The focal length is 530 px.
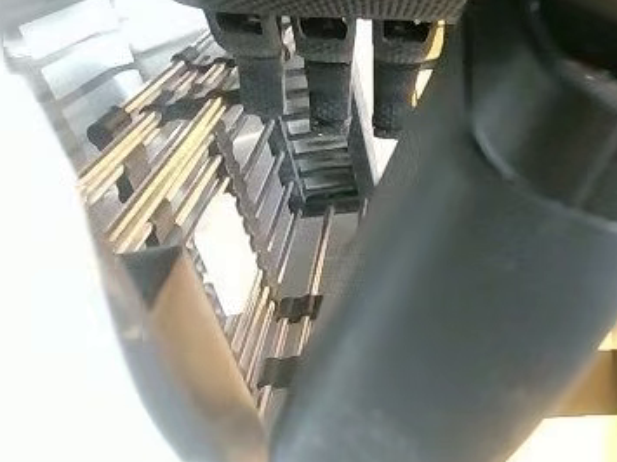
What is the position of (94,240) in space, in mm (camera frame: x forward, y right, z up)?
(98, -36, -1)

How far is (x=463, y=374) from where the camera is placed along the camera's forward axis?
2.65 inches

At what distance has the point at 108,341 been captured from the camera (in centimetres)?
10.0

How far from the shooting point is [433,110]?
58 millimetres

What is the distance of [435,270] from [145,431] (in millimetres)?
71

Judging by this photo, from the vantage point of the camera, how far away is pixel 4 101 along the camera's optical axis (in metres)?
0.093

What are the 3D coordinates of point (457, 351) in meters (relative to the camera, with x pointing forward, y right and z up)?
(0.066, 0.019, -0.015)

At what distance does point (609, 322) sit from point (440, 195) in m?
0.026

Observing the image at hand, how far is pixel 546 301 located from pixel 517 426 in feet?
0.076

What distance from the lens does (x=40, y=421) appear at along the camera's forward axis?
0.091 metres

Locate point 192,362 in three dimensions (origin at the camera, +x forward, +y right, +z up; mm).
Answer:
(118, -23, -27)

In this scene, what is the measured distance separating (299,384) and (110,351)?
3.5 centimetres

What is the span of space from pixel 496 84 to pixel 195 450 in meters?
0.103

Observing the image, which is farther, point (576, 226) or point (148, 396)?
point (148, 396)

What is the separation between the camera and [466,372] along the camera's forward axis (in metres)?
0.067

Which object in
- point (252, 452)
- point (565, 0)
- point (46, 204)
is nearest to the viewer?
point (565, 0)

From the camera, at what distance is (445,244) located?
0.191 feet

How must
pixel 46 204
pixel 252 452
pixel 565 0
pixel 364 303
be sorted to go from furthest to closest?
pixel 252 452
pixel 46 204
pixel 364 303
pixel 565 0

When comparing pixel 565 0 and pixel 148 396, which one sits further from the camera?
pixel 148 396

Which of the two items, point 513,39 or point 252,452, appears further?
point 252,452

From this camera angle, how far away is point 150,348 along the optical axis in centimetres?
10.4

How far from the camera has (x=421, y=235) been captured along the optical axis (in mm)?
60

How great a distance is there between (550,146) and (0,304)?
0.267ft
